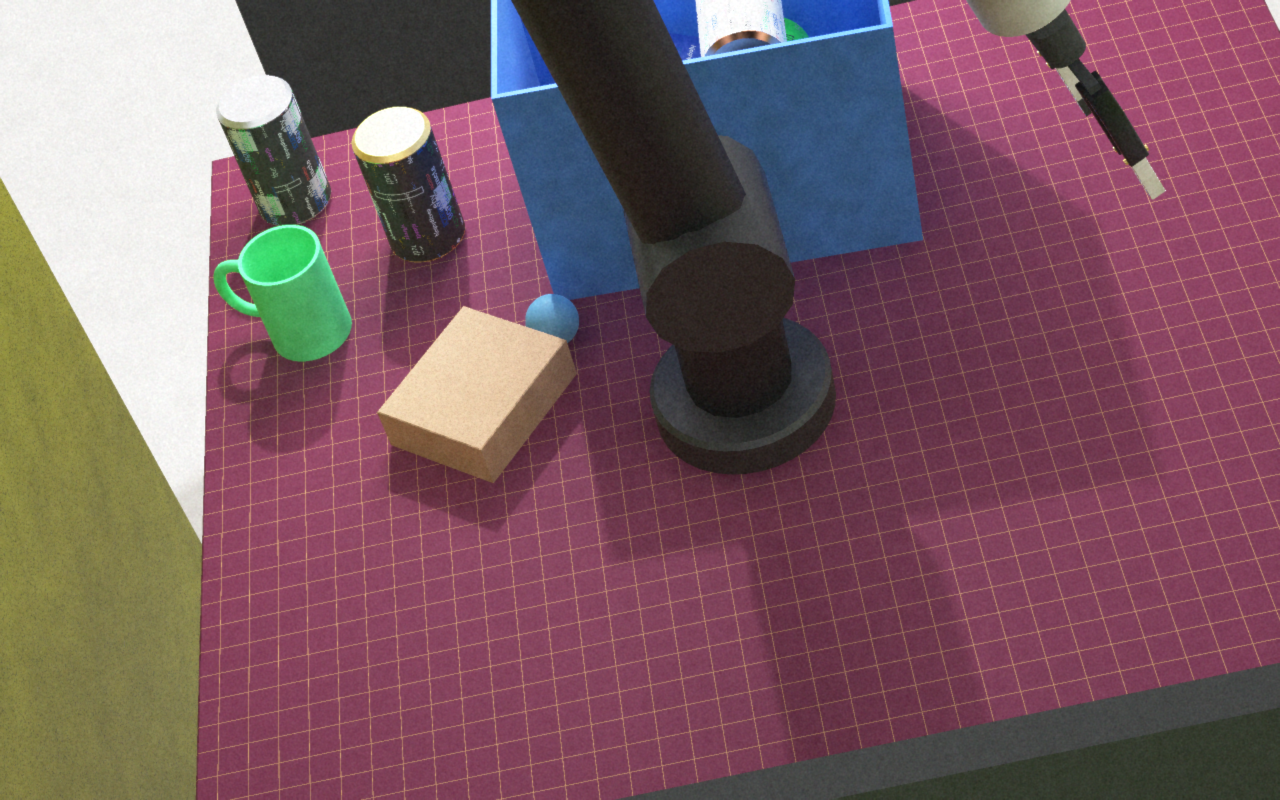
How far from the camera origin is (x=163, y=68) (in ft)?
10.506

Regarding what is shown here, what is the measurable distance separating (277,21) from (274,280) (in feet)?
1.980

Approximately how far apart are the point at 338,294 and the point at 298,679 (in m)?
0.354

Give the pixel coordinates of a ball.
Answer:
[553, 316]

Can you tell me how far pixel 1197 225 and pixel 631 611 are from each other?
54.3 cm

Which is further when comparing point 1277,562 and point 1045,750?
point 1277,562

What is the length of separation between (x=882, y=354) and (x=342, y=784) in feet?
1.711

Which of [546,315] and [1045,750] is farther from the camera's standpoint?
[546,315]

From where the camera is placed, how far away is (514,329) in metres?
1.769

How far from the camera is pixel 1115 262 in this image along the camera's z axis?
1.749m

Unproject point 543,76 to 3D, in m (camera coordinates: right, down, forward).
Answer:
(-0.082, -0.274, 1.916)

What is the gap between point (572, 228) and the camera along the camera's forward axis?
5.837ft

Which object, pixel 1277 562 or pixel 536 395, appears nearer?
pixel 1277 562

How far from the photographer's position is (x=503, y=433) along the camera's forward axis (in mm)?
1713

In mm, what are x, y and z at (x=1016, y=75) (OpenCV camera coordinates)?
(318, -274, 1912)

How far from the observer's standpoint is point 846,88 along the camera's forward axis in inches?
66.36

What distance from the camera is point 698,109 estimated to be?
58.57 inches

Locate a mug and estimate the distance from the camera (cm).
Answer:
(290, 292), 179.2 cm

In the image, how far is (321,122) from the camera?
248.2 centimetres
